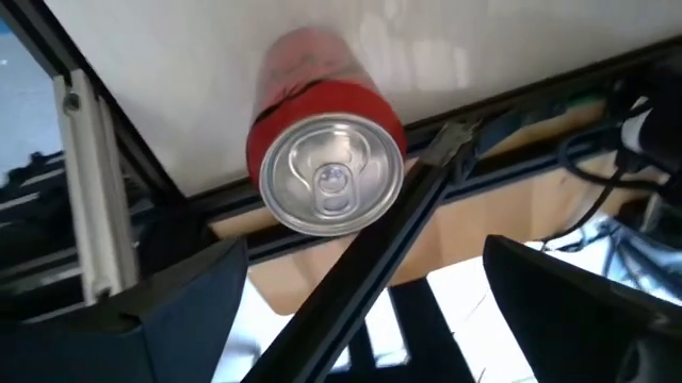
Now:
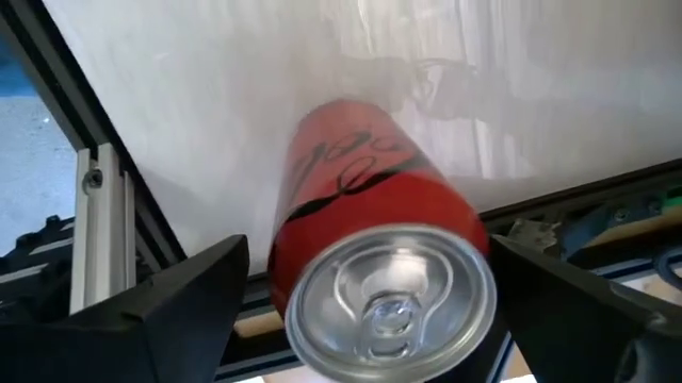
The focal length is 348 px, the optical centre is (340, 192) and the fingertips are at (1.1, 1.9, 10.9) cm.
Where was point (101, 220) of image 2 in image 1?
[86, 142]
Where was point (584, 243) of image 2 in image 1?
[498, 140]
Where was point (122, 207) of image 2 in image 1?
[102, 130]
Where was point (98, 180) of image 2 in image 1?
[76, 104]
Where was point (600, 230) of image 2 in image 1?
[512, 129]
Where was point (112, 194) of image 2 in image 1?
[91, 117]
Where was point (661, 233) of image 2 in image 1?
[567, 132]
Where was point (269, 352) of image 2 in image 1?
[252, 247]
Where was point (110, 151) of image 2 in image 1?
[82, 77]
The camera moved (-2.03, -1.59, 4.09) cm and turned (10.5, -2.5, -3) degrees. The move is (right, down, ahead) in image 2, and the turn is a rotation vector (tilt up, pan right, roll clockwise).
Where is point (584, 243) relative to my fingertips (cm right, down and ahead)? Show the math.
Match in image 1: (498, 140)
Lens distortion: small
Without the rotation = (498, 140) rotated by (-10.5, 2.5, 3) degrees = (516, 213)
Parallax in x = 516 - 584 = -68 px
Pixels from centre = 516 - 340 = 176 px
Depth = (focal length * move right - pixels from centre * move ahead) / parallax = (348 * (-2.03) - 176 * 4.09) / (-68) = (-706.44 - 719.84) / (-68) = -1426.28 / (-68) = 21.0 cm
Right of the camera ≈ 14.9 cm
Down from the camera ≈ 3.1 cm
Offset = (right, down, depth) - fingertips = (14.9, 3.1, 21.0) - (1.1, 1.9, 10.9) = (13.8, 1.2, 10.1) cm
Between the fingers? no
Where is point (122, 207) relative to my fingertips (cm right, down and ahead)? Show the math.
Match in image 1: (102, 130)
Lens distortion: small, but the shift is too small to rely on once the turn is undone
Estimated depth ≈ 18.8 cm
Right of the camera = (x - centre x) * depth / focal length = (122 - 340) * 18.8 / 348 = -11.8 cm
Down from the camera = (y - centre y) * depth / focal length = (207 - 192) * 18.8 / 348 = 0.8 cm
Offset = (right, down, depth) - fingertips = (-11.8, 0.8, 18.8) - (1.1, 1.9, 10.9) = (-12.9, -1.1, 7.9) cm
Between the fingers? no
